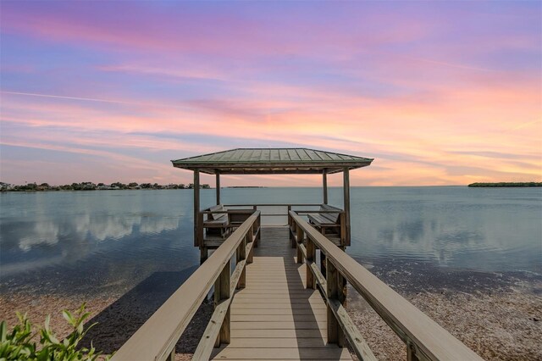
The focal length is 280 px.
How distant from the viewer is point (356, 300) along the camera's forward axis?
10094mm

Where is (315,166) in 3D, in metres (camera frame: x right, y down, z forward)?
(1.43, -0.45, 9.09)

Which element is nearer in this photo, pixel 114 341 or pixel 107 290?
pixel 114 341

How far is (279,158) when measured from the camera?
31.7 ft

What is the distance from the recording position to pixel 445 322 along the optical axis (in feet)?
28.8

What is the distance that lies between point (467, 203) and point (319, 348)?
3088 inches

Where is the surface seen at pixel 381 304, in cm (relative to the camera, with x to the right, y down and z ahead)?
(68, 76, 174)

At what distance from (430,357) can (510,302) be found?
1306 cm

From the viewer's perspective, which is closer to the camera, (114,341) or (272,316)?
(272,316)

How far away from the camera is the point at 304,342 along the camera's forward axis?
331 centimetres

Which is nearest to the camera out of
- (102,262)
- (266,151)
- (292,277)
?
(292,277)

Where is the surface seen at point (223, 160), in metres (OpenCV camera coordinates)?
(-1.55, -0.64, 9.13)

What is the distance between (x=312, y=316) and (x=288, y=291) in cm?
100

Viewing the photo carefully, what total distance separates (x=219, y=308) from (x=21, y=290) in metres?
14.3

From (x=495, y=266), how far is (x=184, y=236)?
2262cm

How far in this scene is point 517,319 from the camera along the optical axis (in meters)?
9.05

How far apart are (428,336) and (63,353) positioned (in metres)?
1.84

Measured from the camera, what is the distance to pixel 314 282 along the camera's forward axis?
5012 mm

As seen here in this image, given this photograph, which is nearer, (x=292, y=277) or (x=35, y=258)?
(x=292, y=277)

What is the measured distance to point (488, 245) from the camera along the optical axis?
21891 mm

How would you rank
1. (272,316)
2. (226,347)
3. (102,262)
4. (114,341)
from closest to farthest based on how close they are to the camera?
(226,347)
(272,316)
(114,341)
(102,262)

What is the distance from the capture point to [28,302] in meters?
10.9

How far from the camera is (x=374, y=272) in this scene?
14242mm
